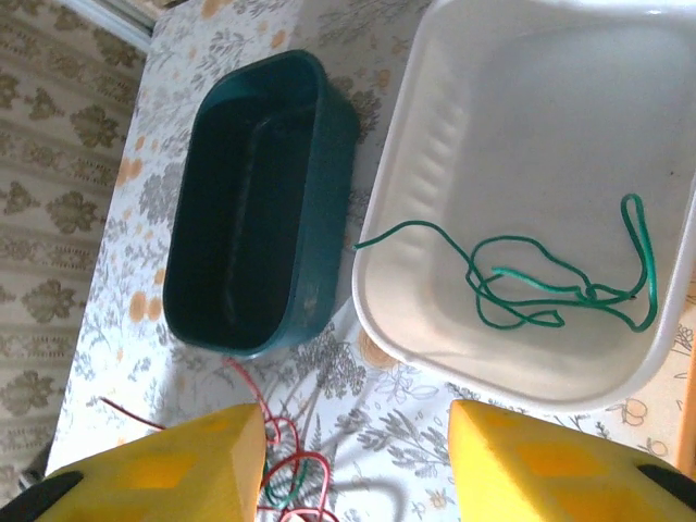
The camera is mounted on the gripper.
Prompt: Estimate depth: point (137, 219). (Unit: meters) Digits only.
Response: 0.569

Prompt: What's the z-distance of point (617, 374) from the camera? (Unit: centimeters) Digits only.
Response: 18.6

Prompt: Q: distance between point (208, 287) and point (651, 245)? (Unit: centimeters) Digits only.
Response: 35.1

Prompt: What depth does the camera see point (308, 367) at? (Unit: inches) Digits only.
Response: 14.0

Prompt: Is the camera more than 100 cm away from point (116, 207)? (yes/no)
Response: no

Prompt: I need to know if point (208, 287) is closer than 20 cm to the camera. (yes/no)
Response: no

